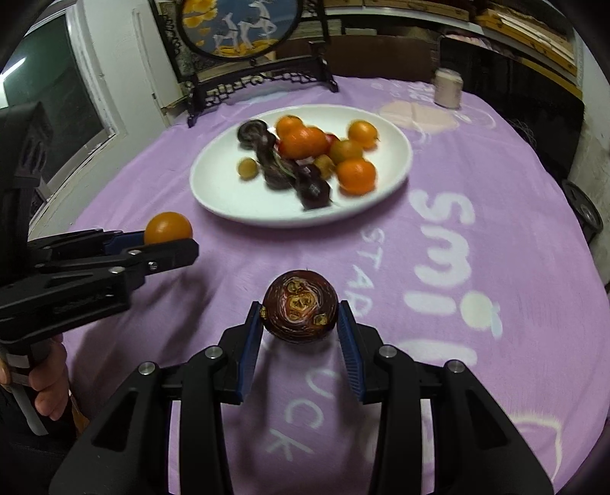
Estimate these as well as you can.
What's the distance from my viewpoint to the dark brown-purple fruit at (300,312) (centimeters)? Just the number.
11.0
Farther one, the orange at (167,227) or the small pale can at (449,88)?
small pale can
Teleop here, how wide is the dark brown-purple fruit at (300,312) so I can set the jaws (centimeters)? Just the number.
3.8
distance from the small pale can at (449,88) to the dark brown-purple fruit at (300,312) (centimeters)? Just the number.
54.1
